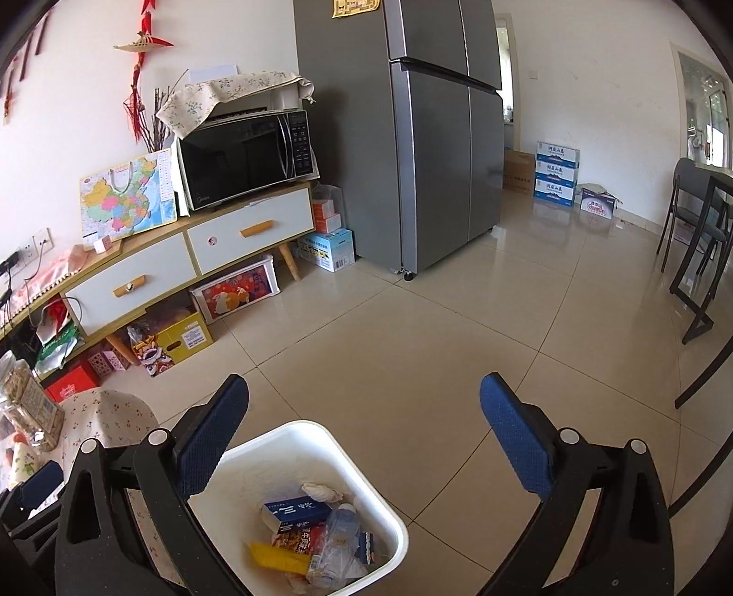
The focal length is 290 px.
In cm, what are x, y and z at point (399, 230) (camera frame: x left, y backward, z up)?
(-12.1, -102.2, 24.4)

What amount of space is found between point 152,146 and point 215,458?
3.743 ft

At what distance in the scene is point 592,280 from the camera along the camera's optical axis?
40.19 inches

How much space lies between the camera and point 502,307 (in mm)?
922

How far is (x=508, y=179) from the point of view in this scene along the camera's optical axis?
2.382 m

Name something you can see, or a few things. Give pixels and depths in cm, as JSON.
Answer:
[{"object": "grey fridge", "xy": [412, 134], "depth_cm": 78.6}]

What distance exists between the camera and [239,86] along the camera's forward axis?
1.985 feet

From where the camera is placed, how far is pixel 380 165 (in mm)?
936

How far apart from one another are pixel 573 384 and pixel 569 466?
78.0 cm

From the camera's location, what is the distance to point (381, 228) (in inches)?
42.49

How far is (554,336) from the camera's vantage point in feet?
2.527

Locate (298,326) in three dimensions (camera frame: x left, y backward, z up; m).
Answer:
(0.227, -0.930, -0.093)

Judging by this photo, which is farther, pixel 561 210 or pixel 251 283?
pixel 561 210

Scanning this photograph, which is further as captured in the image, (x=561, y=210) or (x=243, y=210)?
(x=561, y=210)

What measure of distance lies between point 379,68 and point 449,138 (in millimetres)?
368

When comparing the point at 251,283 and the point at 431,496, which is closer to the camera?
the point at 431,496

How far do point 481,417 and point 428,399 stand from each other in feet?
0.456

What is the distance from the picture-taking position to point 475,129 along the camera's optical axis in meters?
1.023
